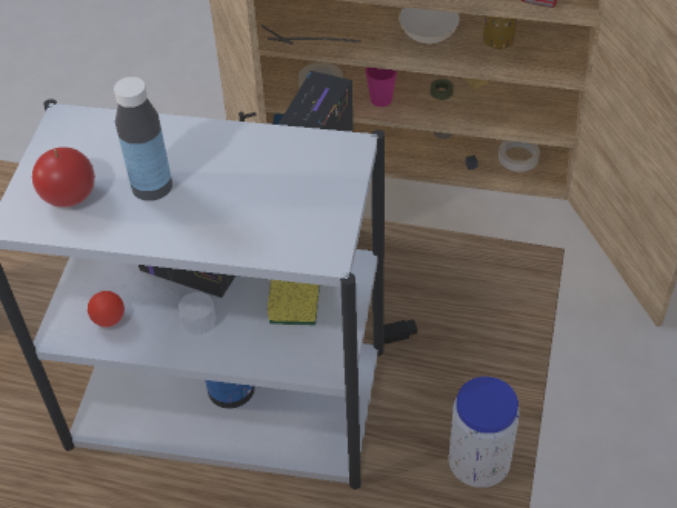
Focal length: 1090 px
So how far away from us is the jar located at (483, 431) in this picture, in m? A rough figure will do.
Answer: About 1.3m
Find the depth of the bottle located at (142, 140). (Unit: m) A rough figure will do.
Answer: About 1.1m
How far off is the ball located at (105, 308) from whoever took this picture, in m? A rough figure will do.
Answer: About 1.3m
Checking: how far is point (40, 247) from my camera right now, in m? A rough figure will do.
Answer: About 1.1m
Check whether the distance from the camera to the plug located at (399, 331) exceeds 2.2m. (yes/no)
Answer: No
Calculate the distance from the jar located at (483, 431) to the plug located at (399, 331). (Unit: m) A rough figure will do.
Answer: About 0.3m
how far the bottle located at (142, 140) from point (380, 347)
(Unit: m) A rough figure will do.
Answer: About 0.5m
